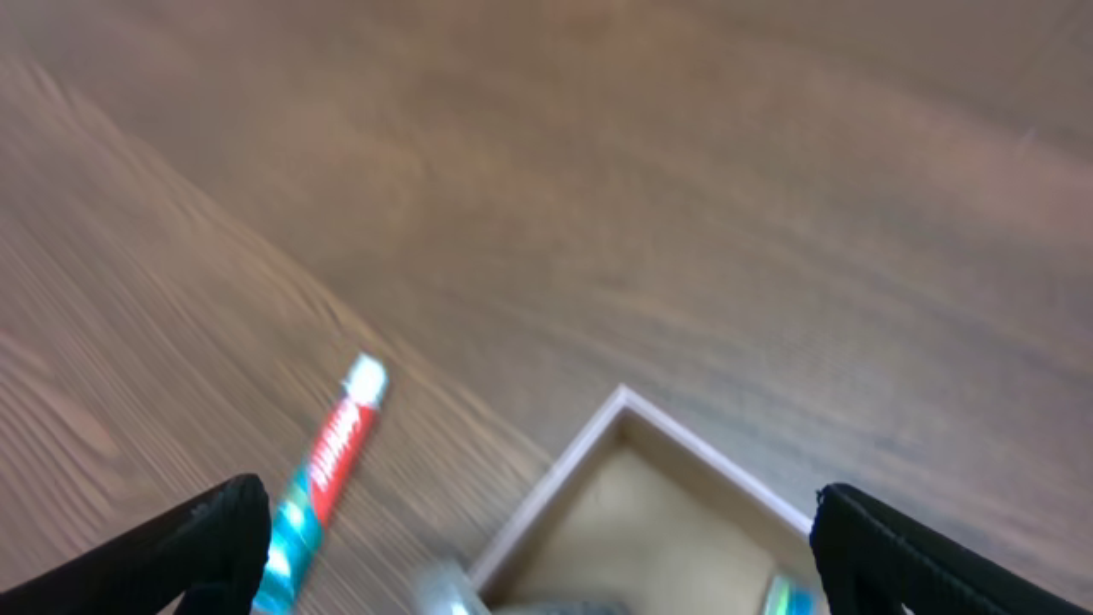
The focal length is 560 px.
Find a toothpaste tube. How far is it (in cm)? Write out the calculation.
Position in the image: (301, 521)
Opposite edges: (294, 475), (337, 493)
Apparent size = √((337 - 294)² + (493 - 475)²) = 47 px
Actual size ≈ 2.7 cm
Distance = focal length × actual size / apparent size = 560 × 2.7 / 47 = 32.2 cm
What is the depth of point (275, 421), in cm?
35.6
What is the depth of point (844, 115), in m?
0.405
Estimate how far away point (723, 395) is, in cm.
33.0
